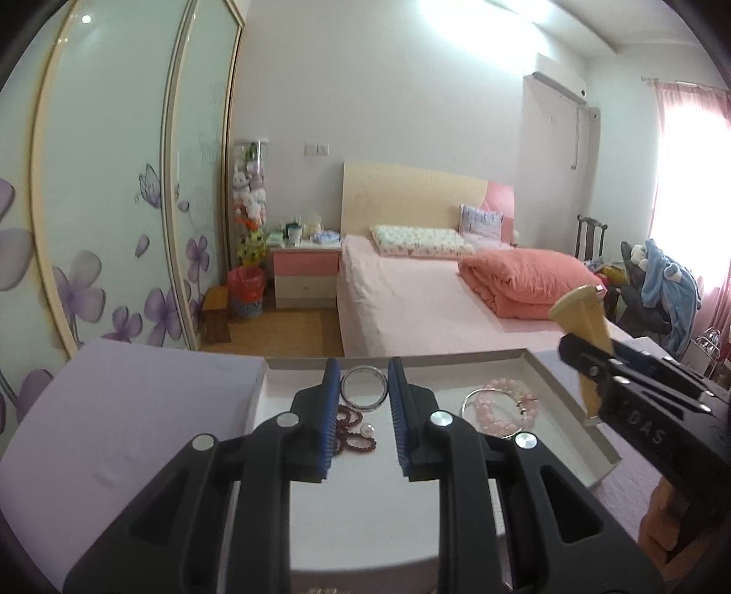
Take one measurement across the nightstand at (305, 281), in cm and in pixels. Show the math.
Real span: about 46.3 cm
Edge pixels: (305, 241), (305, 308)
Apparent span = 308 - 241 = 67 px
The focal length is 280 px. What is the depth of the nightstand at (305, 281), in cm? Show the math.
Distance from the camera = focal length * real span / apparent span = 280 * 46.3 / 67 = 193.5 cm
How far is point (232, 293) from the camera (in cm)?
169.0
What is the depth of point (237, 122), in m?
1.628
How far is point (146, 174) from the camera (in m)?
0.834
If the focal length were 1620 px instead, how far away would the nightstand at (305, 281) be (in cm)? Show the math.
Distance from the camera = focal length * real span / apparent span = 1620 * 46.3 / 67 = 1119.5 cm
